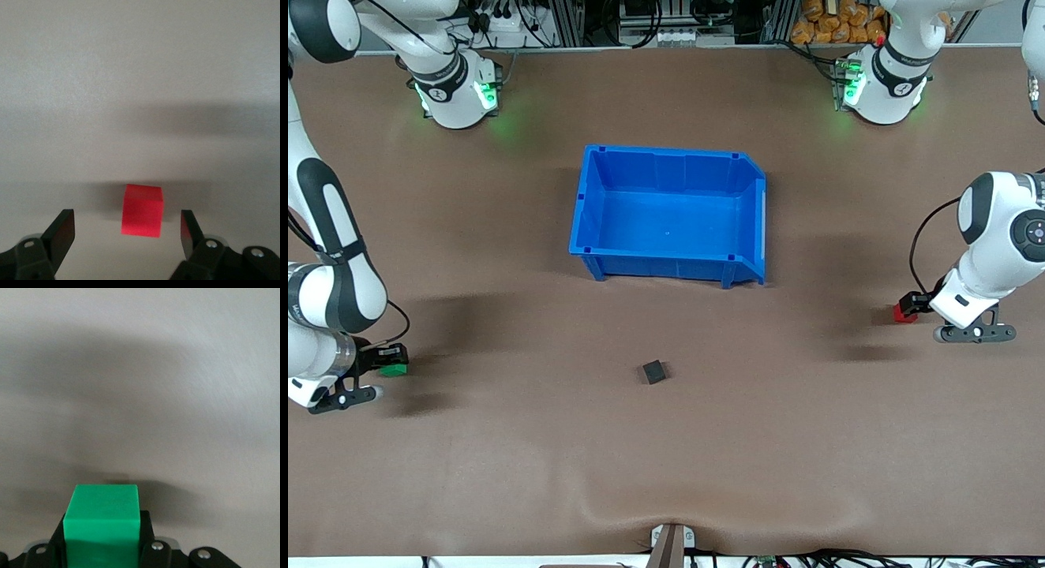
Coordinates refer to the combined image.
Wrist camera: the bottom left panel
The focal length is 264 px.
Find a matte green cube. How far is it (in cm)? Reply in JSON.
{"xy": [103, 540], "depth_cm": 12.2}
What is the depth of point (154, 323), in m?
0.145
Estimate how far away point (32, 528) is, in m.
0.185
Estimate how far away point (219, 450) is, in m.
0.159
